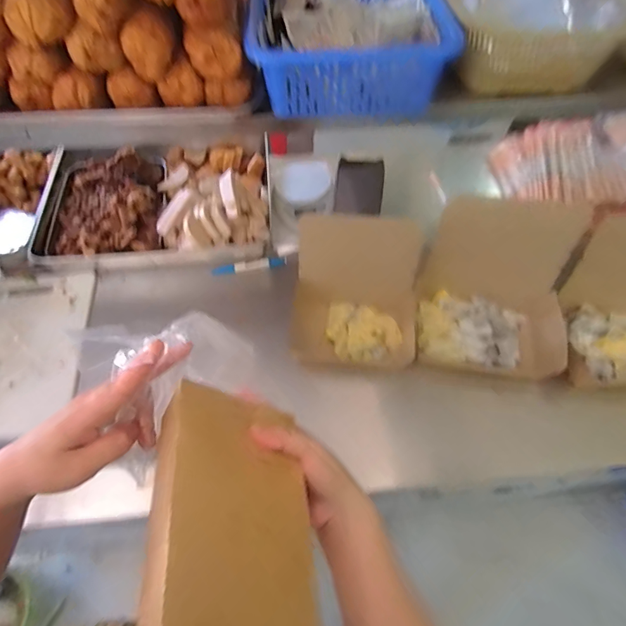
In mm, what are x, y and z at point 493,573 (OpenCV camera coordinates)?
(652, 937, 1497)

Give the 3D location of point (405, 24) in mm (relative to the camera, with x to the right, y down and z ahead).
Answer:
(110, -343, 493)

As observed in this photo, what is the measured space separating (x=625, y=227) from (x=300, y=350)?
0.593m

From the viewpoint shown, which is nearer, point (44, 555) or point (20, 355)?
point (20, 355)

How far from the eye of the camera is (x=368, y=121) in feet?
1.694

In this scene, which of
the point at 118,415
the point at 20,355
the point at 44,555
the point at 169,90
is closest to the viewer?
the point at 118,415

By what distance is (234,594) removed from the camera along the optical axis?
0.298 m

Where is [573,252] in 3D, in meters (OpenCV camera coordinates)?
(0.386, -0.090, 0.616)

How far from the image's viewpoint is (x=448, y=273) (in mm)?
681

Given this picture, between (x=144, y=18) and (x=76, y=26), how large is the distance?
6.7cm

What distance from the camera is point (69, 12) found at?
0.427m

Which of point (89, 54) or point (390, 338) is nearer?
point (89, 54)

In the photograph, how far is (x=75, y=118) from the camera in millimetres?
457

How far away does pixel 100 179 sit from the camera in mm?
795

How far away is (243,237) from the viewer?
0.715 m

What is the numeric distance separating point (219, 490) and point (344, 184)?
2.323 feet

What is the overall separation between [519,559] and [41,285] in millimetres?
1691

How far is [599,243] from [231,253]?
65.6 centimetres

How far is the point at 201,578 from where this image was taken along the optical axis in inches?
11.84

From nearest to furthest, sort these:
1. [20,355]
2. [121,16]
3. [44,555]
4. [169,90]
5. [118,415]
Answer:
[118,415]
[121,16]
[169,90]
[20,355]
[44,555]

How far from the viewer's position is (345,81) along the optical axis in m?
0.463

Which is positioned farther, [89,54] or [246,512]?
[89,54]

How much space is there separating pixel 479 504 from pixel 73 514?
0.688 meters
